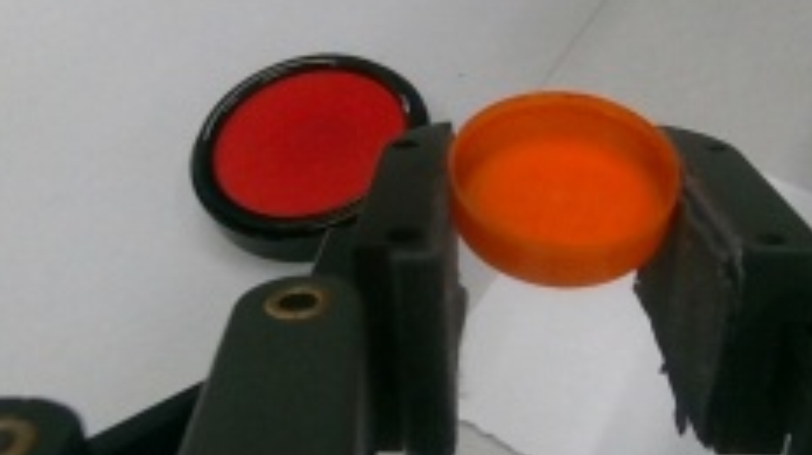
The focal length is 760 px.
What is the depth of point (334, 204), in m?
0.204
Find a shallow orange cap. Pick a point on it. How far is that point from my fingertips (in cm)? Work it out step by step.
Where the fingertips would meet: pixel (534, 229), depth ≈ 10.8 cm
Shallow orange cap: pixel (565, 166), depth ≈ 8.3 cm
Ahead = object depth - fingertip depth = 8.3 - 10.8 = -2.5 cm
Right of the fingertips ≈ 0.2 cm
Down from the fingertips ≈ -0.6 cm
Distance = √(ahead² + right² + down²) = √((-2.5)² + 0.2² + (-0.6)²) = 2.6 cm
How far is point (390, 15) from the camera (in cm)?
26.3
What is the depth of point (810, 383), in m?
0.066
